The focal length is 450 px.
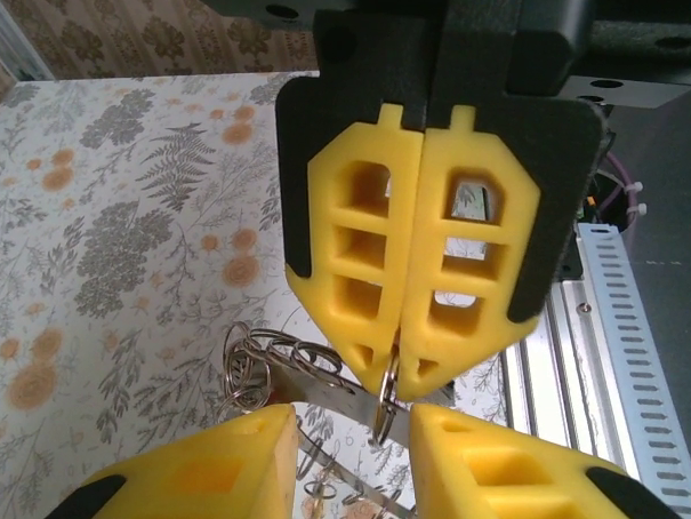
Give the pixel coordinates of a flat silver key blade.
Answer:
(324,389)

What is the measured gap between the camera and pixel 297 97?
77mm

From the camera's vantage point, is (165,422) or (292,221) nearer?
(292,221)

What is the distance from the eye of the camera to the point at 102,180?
564 mm

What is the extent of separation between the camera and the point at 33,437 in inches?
15.30

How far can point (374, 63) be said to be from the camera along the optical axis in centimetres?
7.1

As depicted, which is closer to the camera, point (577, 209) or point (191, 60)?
point (577, 209)

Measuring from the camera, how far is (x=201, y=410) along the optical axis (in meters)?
0.389

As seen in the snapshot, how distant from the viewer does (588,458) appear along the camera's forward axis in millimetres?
67

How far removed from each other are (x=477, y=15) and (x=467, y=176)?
0.024m

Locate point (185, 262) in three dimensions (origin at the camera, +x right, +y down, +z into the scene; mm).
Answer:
(-173, 3, 480)

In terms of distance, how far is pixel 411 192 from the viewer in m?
0.077

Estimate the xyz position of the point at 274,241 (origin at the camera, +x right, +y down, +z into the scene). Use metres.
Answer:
(-0.077, -0.019, 0.484)

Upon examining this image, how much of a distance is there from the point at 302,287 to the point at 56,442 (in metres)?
0.409

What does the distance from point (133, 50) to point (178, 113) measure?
0.202 meters

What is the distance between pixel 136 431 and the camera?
1.259 ft

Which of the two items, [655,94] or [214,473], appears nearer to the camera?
[214,473]

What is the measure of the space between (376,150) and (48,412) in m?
0.454
